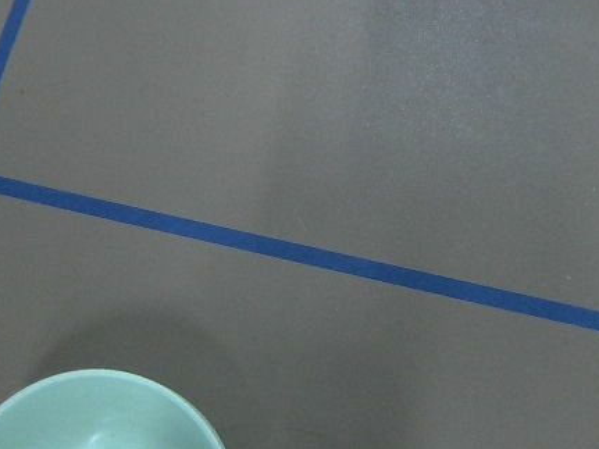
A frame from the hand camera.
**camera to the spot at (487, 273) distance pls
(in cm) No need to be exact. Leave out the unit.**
35

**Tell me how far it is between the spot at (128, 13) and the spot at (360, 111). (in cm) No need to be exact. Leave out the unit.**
15

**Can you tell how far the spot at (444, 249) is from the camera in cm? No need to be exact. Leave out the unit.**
35

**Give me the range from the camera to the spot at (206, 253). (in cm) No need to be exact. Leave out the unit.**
36

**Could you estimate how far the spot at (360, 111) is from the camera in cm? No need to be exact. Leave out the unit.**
37

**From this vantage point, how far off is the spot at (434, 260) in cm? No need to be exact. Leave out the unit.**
35

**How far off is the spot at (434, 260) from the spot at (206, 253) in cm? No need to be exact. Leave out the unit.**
13

